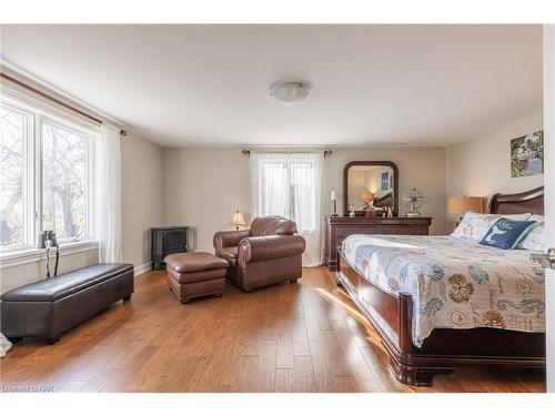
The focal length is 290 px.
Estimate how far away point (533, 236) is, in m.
2.559
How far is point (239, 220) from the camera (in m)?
5.223
